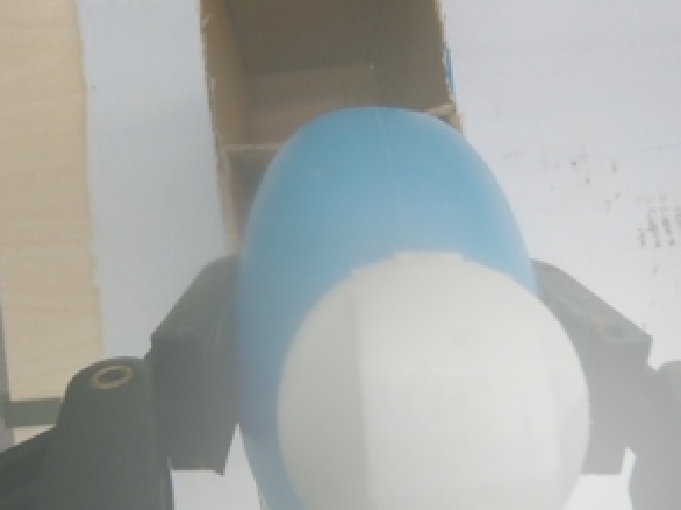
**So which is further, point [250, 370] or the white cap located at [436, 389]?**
point [250, 370]

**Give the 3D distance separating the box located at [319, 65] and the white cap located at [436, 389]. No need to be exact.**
approximately 0.33 m

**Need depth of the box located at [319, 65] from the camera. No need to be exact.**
approximately 0.34 m

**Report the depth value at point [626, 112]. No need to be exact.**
approximately 0.36 m

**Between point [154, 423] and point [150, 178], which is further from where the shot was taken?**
point [150, 178]

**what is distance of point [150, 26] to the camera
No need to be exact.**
approximately 0.36 m

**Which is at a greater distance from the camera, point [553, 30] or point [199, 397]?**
point [553, 30]

